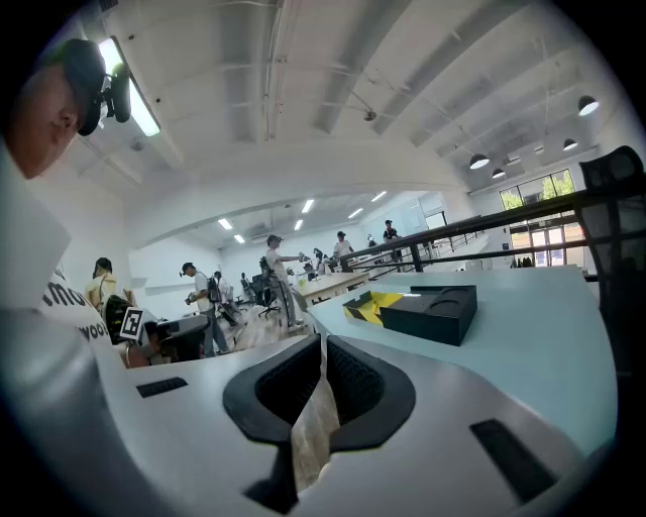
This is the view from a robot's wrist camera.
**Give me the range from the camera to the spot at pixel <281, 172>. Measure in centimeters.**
~232.5 centimeters

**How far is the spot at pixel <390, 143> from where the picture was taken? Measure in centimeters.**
~328.3 centimeters

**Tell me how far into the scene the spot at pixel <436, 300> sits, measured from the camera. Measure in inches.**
~14.5 inches

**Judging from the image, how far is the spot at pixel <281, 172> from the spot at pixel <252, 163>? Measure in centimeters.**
~51.3 centimeters

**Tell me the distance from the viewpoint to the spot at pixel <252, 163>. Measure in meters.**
~2.179 meters

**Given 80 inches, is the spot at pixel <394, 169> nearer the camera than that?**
no

